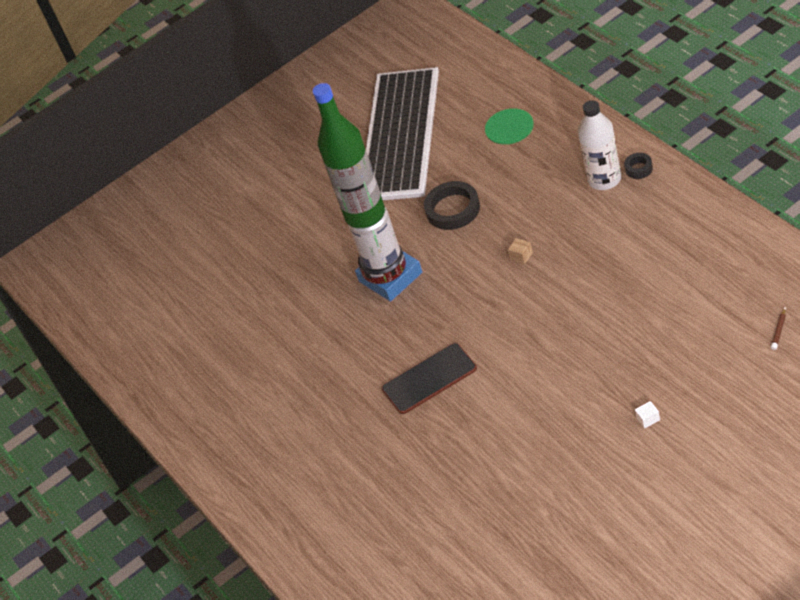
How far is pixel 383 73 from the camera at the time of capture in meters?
3.431

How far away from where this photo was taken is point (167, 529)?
3831mm

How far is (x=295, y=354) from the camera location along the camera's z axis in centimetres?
300.3

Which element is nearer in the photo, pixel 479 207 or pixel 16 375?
pixel 479 207

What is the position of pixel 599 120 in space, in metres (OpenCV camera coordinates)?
(0.362, -0.326, 2.988)

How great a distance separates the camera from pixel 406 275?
3032 millimetres

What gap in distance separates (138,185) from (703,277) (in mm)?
1199

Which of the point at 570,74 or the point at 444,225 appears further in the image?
the point at 570,74

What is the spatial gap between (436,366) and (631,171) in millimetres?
546

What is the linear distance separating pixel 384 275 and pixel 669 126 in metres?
1.559

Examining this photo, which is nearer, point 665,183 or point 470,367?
point 470,367

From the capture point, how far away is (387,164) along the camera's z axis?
3247 millimetres

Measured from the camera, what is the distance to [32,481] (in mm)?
4017

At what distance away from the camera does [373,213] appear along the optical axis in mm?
2901

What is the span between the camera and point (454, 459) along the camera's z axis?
9.094ft

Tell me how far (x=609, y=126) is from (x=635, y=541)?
810 millimetres

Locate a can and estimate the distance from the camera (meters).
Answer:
[377,244], 2.946 meters

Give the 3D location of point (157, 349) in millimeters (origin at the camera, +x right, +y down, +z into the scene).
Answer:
(-455, 93, 3088)
